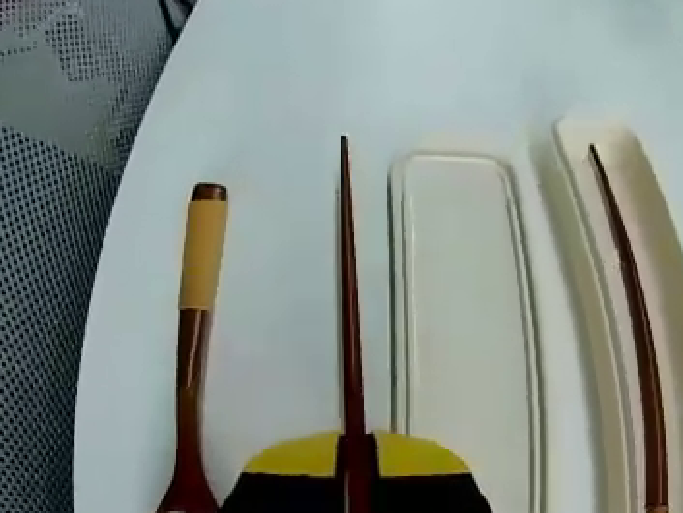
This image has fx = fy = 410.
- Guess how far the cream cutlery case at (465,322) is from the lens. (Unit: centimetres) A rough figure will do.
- 15 centimetres
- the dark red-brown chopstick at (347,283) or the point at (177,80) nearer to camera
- the dark red-brown chopstick at (347,283)
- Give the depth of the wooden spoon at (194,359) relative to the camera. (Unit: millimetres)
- 137 millimetres
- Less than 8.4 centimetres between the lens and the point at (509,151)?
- no
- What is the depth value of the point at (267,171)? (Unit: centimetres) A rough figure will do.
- 17 centimetres
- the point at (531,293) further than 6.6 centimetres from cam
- yes
